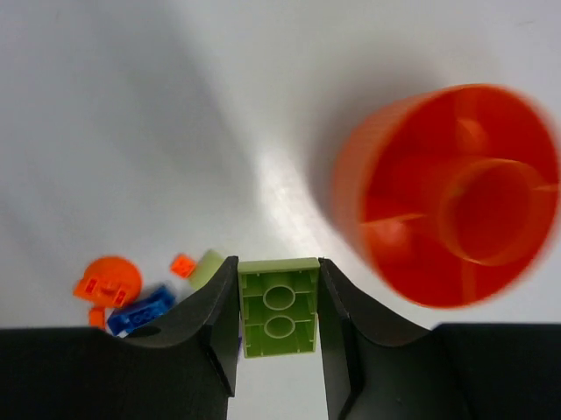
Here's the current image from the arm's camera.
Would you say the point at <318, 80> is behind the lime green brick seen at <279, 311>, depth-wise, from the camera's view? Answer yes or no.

Yes.

